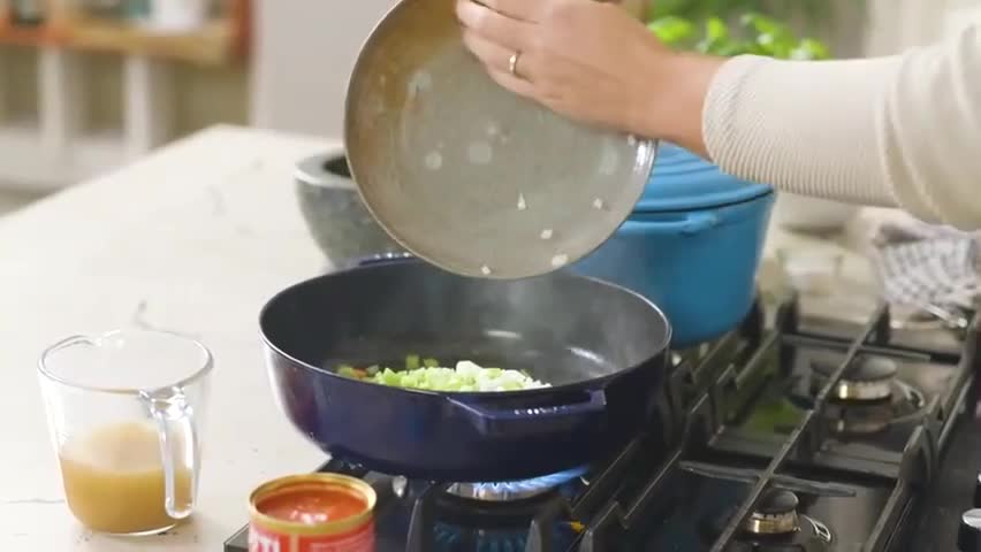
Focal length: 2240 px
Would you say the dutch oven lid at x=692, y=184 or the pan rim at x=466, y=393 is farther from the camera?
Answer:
The dutch oven lid is more distant.
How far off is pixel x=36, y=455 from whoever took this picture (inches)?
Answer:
Roughly 63.7 inches.
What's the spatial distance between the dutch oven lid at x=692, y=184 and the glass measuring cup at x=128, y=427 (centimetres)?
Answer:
Straight line: 50.2 centimetres.
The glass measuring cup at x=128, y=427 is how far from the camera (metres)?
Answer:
It's roughly 1.524 metres from the lens.
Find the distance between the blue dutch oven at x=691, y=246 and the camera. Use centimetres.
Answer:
175.0 centimetres from the camera.
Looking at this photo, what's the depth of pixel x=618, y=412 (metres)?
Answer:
It's roughly 1.512 metres from the lens.
